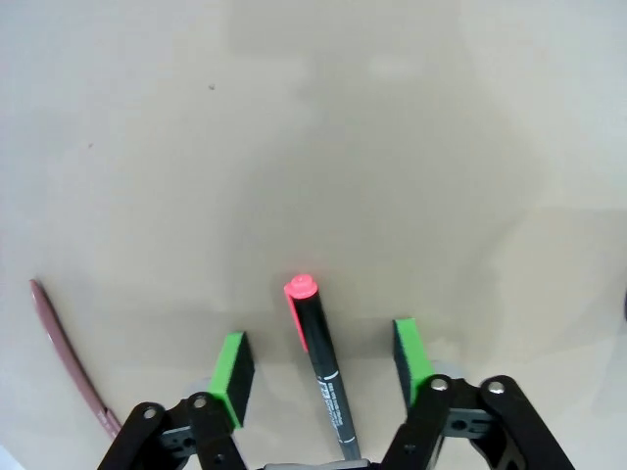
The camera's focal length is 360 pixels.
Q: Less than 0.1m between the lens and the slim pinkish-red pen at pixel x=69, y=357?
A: no
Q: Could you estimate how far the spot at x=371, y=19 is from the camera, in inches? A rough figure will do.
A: Somewhere near 4in.
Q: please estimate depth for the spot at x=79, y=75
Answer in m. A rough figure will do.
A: Looks like 0.11m.
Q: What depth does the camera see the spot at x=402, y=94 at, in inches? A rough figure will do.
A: 4in or so.
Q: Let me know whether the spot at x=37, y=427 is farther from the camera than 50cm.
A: no
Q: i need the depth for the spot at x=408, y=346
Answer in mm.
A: Approximately 124mm.
